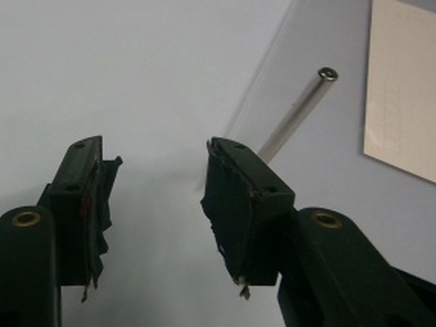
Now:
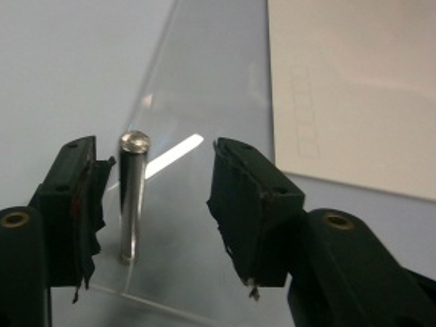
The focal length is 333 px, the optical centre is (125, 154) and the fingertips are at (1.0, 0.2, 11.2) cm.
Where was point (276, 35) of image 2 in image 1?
[374, 57]
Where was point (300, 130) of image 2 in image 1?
[387, 130]
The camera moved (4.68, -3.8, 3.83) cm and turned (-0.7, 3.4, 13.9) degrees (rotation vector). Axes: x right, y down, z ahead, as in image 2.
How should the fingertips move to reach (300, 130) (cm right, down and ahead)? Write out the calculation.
Same point in image 1: (387, 130)
Lens distortion: small
Without the rotation = (387, 130) rotated by (0.7, -3.4, -13.9) degrees = (344, 70)
Disparity in y = 70 - 130 = -60 px
Pixels from centre = 70 - 154 = -84 px
Depth = (focal length · move down - pixels from centre · move ahead) / disparity = (333 · (-3.8) - (-84) · 3.83) / (-60) = (-1265.4 - (-321.72)) / (-60) = -943.68 / (-60) = 15.7 cm
Right of the camera = (x - centre x) · depth / focal length = (300 - 125) · 15.7 / 333 = 8.3 cm
Down from the camera = (y - centre y) · depth / focal length = (130 - 154) · 15.7 / 333 = -1.1 cm
Offset = (right, down, depth) - fingertips = (8.3, -1.1, 15.7) - (1.0, 0.2, 11.2) = (7.3, -1.3, 4.5) cm
Between the fingers? no
